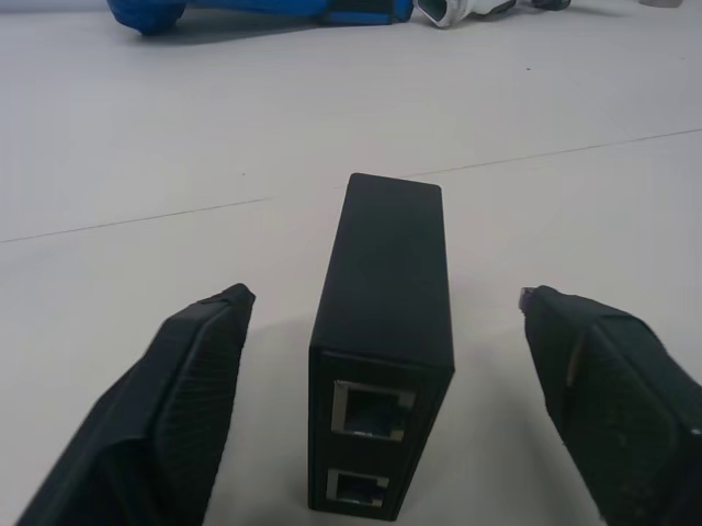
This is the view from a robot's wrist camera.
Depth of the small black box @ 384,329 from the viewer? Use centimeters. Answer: 7.1 cm
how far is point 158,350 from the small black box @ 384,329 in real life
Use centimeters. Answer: 3.6 cm
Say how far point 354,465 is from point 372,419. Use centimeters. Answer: 1.4 cm
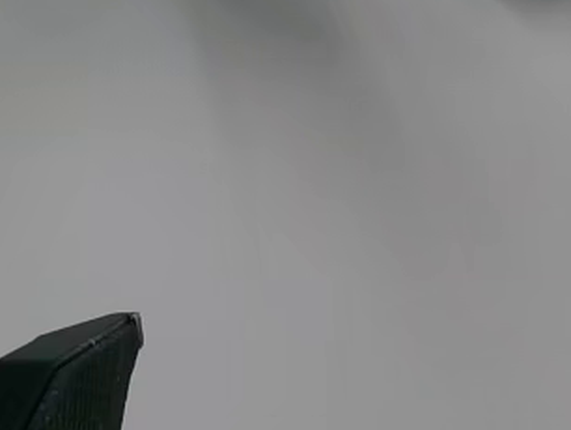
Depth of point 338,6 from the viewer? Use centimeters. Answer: 31.3 cm
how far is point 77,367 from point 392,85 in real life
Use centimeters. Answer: 22.7 cm
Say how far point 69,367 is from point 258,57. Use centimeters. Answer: 23.2 cm
